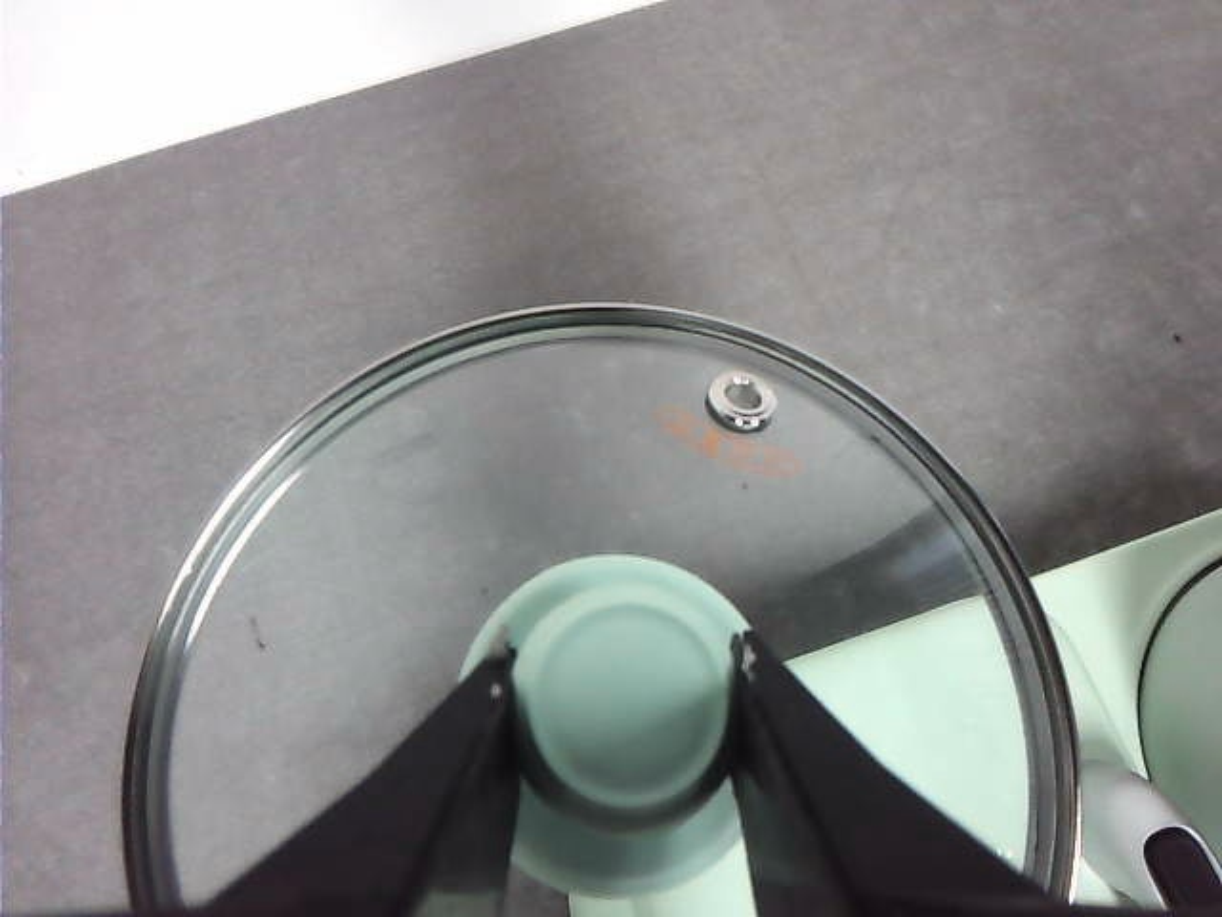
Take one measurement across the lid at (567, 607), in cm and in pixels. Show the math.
True span ≈ 15.0 cm
Edge pixels: (159, 623), (1029, 591)
Span in pixels = √((1029 − 159)² + (623 − 591)²) = 871 px
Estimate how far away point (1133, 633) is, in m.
0.321
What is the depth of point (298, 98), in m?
0.482
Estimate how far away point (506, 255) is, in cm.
45.1
